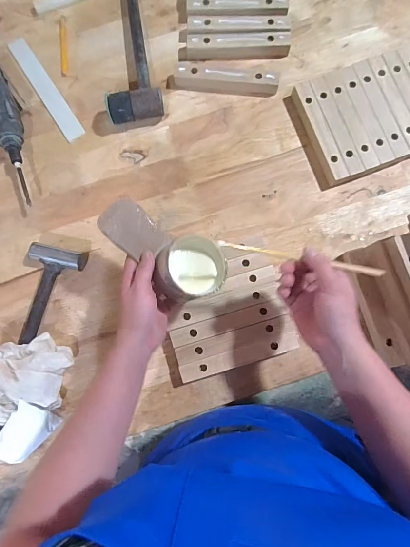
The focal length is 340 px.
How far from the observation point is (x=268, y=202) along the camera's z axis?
0.559m

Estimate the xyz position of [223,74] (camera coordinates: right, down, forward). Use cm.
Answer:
(3.0, -33.5, 56.6)

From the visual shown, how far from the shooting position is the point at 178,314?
0.507 meters

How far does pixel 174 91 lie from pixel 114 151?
149 millimetres

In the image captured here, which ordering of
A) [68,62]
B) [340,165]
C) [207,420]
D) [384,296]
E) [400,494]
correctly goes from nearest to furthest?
1. [400,494]
2. [207,420]
3. [384,296]
4. [340,165]
5. [68,62]

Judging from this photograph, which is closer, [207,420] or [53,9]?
[207,420]

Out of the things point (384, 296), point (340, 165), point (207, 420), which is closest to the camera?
point (207, 420)

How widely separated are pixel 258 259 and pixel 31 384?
378mm

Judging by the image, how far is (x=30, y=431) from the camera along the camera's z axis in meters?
0.481

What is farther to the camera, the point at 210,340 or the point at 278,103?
the point at 278,103

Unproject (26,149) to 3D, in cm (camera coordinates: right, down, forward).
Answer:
(-31.2, -21.5, 57.4)

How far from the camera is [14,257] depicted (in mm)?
547

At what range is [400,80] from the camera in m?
0.561

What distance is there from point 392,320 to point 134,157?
481 mm

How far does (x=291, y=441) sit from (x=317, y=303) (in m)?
0.150

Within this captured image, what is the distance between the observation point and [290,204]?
55.6 cm

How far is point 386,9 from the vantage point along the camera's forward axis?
0.606m

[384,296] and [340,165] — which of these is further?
[340,165]

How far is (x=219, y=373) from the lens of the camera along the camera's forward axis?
49.5 centimetres

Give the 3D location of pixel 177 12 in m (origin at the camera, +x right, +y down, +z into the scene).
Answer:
(-0.052, -0.478, 0.615)

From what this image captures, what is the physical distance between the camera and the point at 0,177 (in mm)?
571

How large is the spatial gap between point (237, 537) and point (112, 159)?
0.546m

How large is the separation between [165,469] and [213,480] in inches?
1.50
